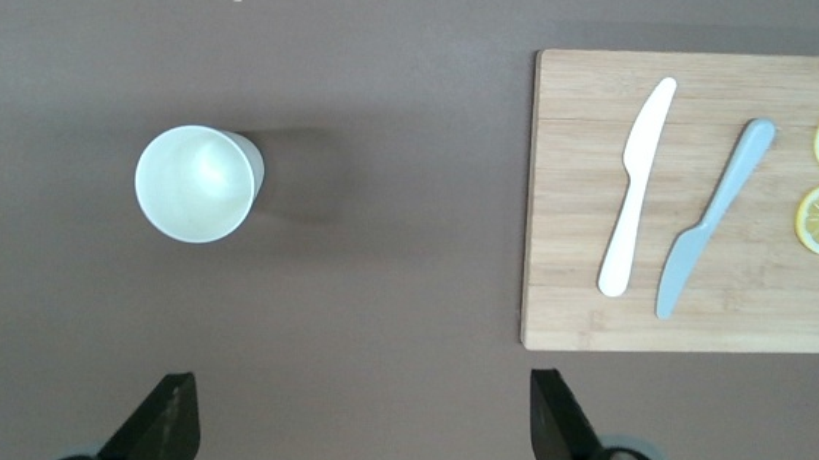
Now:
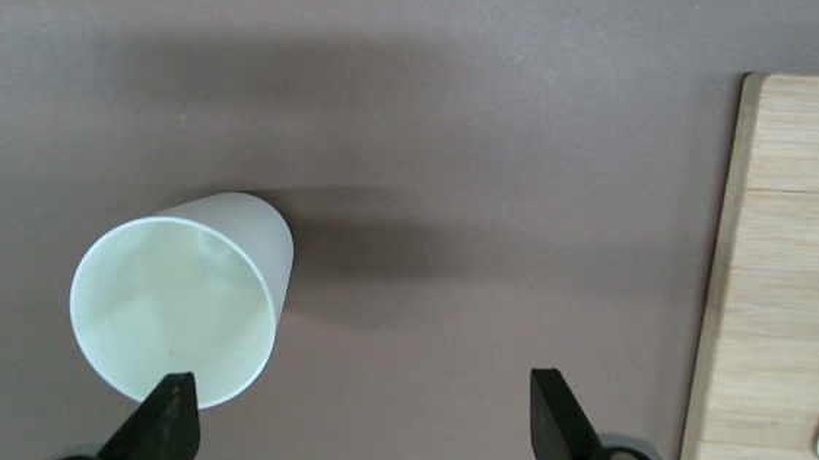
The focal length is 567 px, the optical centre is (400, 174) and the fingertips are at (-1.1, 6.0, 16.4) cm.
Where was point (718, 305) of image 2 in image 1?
[531, 194]
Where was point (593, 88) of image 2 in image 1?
[447, 61]
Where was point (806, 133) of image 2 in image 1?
[570, 84]
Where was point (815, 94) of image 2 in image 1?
[572, 60]
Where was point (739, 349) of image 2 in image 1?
[545, 221]
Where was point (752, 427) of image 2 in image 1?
[559, 273]
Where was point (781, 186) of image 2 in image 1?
[559, 116]
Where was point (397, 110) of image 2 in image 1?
[328, 78]
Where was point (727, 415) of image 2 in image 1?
[543, 266]
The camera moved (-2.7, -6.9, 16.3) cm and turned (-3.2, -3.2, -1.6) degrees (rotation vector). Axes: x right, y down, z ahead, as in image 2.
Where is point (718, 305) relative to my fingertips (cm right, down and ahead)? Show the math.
Match in image 1: (531, 194)
Lens distortion: small
Without the rotation = (531, 194) rotated by (3.2, 3.2, 1.6) degrees = (565, 167)
Disparity in x = 565 − 718 = -153 px
Pixels from centre = 565 − 400 = 165 px
Depth = (focal length × move right − pixels from centre × move ahead) ÷ disparity = (567 × (-2.7) − 165 × 16.3) ÷ (-153) = (-1530.9 − 2689.5) ÷ (-153) = -4220.4 ÷ (-153) = 27.6 cm
Right of the camera ≈ 15.7 cm
Down from the camera ≈ 6.5 cm
Offset = (right, down, depth) − fingertips = (15.7, 6.5, 27.6) − (-1.1, 6.0, 16.4) = (16.8, 0.5, 11.2) cm
Would closing now pinch that exact spot? no
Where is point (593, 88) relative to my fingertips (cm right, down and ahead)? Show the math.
Match in image 1: (447, 61)
Lens distortion: small
Without the rotation = (447, 61) rotated by (3.2, 3.2, 1.6) degrees = (484, 29)
Disparity in x = 484 − 593 = -109 px
Pixels from centre = 484 − 400 = 84 px
Depth = (focal length × move right − pixels from centre × move ahead) ÷ disparity = (567 × (-2.7) − 84 × 16.3) ÷ (-109) = (-1530.9 − 1369.2) ÷ (-109) = -2900.1 ÷ (-109) = 26.6 cm
Right of the camera = (x − centre x) × depth ÷ focal length = (593 − 400) × 26.6 ÷ 567 = 9.1 cm
Down from the camera = (y − centre y) × depth ÷ focal length = (88 − 174) × 26.6 ÷ 567 = -4.0 cm
Offset = (right, down, depth) − fingertips = (9.1, -4.0, 26.6) − (-1.1, 6.0, 16.4) = (10.2, -10.0, 10.2) cm
Would closing now pinch that exact spot? no
